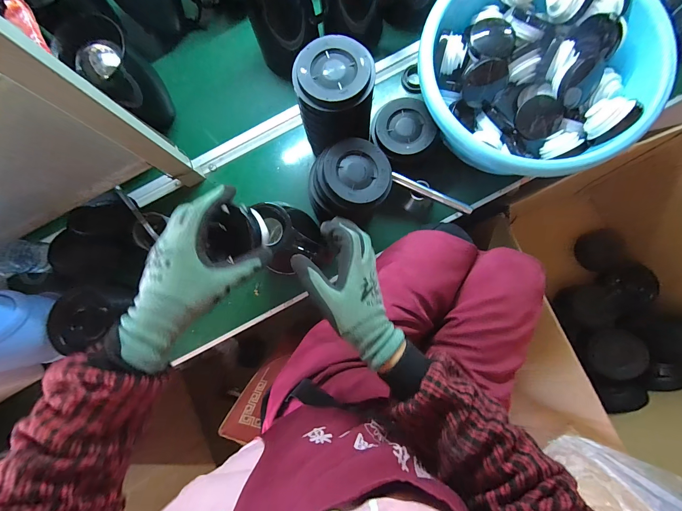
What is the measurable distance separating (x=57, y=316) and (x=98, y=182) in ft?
0.798

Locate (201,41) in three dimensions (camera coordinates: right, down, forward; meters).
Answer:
(-0.289, -0.445, 0.639)

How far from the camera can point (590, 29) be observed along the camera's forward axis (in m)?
0.486

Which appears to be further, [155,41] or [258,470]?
[155,41]

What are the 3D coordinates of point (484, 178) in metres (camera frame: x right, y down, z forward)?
(0.265, -0.143, 0.565)

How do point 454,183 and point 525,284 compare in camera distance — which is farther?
point 454,183

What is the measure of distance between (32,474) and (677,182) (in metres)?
1.184

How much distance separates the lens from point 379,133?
543 millimetres

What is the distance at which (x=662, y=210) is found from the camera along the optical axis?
784mm

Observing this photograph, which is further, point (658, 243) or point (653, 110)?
point (658, 243)

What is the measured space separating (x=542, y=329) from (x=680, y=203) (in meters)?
0.495

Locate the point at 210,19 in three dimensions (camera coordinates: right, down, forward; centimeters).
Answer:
(-26.7, -48.4, 63.1)

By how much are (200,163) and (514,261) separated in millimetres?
620

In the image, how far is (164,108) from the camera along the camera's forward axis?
0.625 m

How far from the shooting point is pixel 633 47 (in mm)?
481

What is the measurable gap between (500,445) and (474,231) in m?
0.471

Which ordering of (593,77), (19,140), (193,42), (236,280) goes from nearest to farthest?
(236,280) → (19,140) → (593,77) → (193,42)

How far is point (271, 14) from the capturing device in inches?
20.68

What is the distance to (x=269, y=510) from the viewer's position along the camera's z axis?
21.0 cm

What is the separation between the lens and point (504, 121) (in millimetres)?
571

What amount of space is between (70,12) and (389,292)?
67.4 cm

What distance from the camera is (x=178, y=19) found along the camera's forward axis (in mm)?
614

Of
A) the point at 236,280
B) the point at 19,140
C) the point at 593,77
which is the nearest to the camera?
the point at 236,280
